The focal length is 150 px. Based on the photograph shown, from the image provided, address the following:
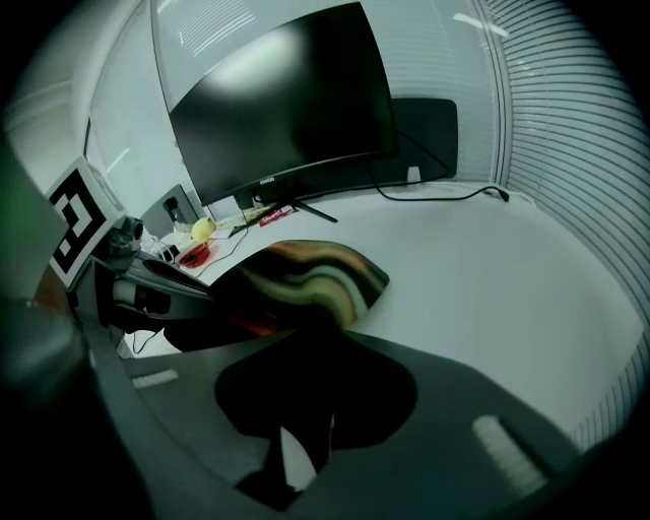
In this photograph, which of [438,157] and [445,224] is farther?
[438,157]

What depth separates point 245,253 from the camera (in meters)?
0.316

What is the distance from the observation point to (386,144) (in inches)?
10.20

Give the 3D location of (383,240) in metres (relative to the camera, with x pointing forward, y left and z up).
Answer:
(0.239, -0.096, 0.026)

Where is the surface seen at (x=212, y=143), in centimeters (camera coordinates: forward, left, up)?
(32.7, 32.1, 32.6)

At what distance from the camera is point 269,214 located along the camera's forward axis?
43.6cm

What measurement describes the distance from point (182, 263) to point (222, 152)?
322mm

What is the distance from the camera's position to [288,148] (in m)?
0.307

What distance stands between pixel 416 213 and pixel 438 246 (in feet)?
0.371

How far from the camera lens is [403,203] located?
32.8cm

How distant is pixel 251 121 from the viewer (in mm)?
279

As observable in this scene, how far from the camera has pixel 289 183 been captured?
19.39 inches

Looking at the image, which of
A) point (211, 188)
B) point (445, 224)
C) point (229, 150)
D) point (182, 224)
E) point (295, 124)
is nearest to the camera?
point (445, 224)

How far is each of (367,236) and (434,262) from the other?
116 mm

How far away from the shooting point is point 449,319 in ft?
0.384

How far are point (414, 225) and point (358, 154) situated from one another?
186mm

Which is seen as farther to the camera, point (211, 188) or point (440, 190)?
point (211, 188)
